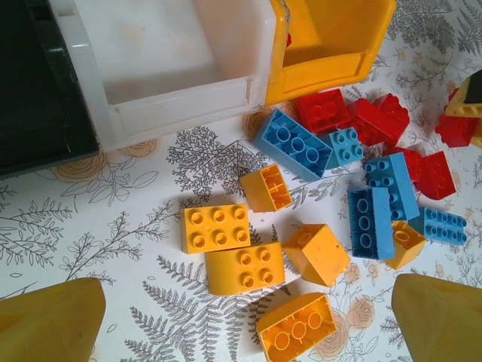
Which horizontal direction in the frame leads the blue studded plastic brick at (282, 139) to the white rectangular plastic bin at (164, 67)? left
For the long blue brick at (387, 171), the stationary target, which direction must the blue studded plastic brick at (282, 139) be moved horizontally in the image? right
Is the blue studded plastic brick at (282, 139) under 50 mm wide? yep
